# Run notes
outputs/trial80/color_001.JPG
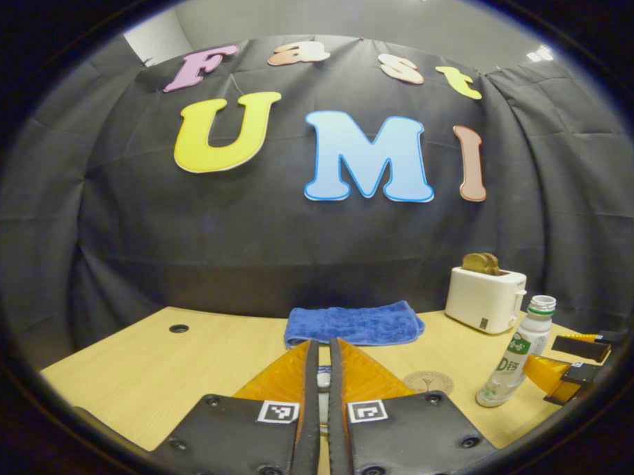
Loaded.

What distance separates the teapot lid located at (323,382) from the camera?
Estimated at 0.086 m.
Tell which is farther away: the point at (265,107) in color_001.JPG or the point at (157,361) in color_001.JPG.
The point at (265,107) in color_001.JPG is the more distant one.
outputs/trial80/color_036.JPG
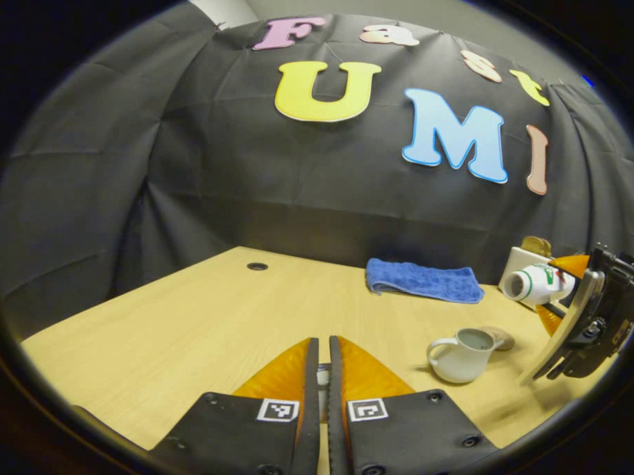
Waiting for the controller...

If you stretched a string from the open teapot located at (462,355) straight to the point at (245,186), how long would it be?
0.714 m or so.
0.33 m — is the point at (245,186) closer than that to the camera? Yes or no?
no
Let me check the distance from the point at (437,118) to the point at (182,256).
It's about 1.053 m.
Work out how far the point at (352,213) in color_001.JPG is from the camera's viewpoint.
Roughly 0.605 m.
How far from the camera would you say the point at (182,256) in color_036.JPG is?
Maybe 0.711 m.
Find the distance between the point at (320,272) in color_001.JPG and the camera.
Looks like 0.609 m.
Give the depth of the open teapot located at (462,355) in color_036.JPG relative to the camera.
Roughly 0.196 m from the viewpoint.
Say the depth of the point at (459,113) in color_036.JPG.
Approximately 0.526 m.
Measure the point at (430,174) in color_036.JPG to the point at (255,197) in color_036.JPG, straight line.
Around 0.555 m.
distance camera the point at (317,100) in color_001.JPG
The depth is 0.620 m.
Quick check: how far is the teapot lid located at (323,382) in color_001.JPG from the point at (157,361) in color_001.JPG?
Around 0.452 m.
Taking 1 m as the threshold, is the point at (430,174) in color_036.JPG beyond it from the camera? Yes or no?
no
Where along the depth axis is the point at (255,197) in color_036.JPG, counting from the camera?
Close to 0.669 m.
